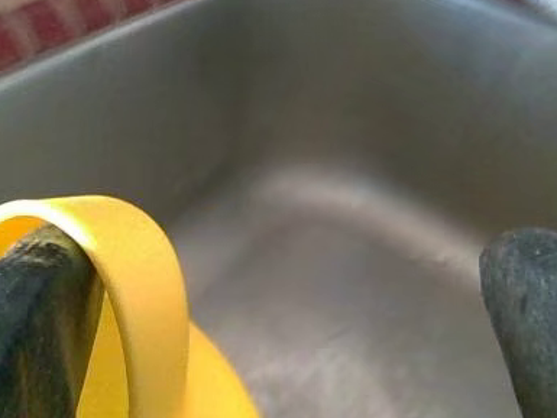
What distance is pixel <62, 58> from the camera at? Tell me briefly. Estimated at 20.4 centimetres.
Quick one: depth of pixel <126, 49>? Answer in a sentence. The depth is 22.6 centimetres.
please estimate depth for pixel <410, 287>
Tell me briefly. Maybe 32.7 centimetres.
